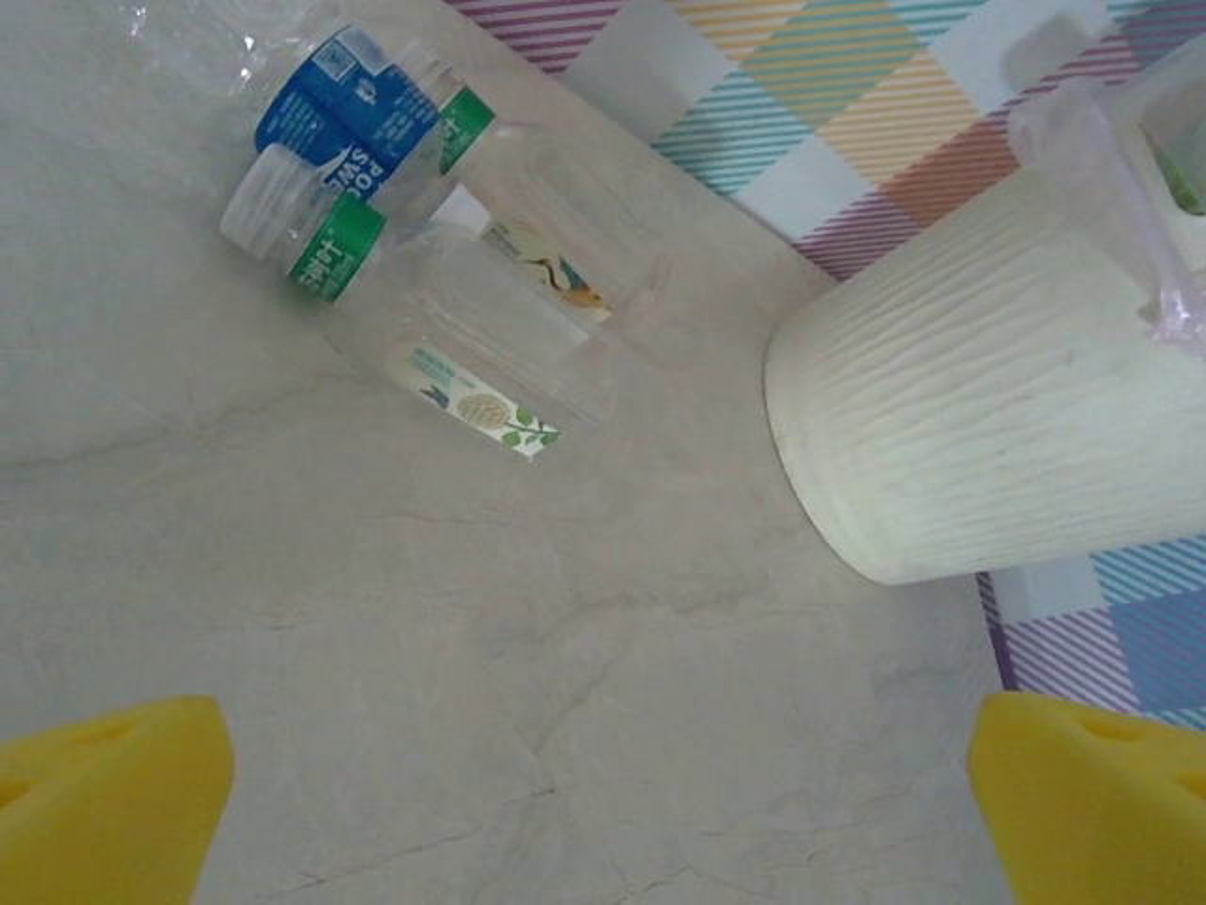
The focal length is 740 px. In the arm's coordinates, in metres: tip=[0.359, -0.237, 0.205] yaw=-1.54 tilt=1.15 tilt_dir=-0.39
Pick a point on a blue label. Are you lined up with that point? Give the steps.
Blue label: at (349, 112)
Where the gripper would land if lowered vertically: (162, 818)
Error right in the picture ≈ -0.017 m (measured parallel to the ground, though from here the point appears right of the landing spot)
Error up in the picture ≈ 0.232 m
Picture right, in the arm's axes = (cos(yaw), sin(yaw)) = (cos(-1.54), sin(-1.54)) = (0.031, -1.000)
Picture up, in the arm's axes = (-sin(yaw), cos(yaw)) = (1.000, 0.031)
Move = error right · picture right + error up · picture up = -0.017 · (0.031, -1.000) + 0.232 · (1.000, 0.031) = (0.231, 0.024) m
Goal = tip + move = (0.359, -0.237) + (0.231, 0.024) = (0.590, -0.213) m
Distance to move = √(0.231² + 0.024²) = 0.232 m
Lined up (within 0.02 m)? 0.232 ≥ 0.02, so no
